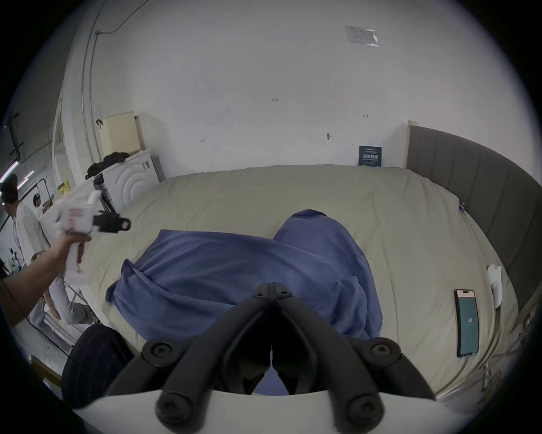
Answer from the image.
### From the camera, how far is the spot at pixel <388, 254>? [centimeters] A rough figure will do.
Approximately 32 cm.

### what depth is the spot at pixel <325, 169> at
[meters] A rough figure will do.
0.89 m or so.

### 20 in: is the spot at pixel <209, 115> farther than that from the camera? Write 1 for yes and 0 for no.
1

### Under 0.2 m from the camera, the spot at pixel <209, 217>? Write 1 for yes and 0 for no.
0

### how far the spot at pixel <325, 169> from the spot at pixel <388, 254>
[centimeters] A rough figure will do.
The distance is about 69 cm.

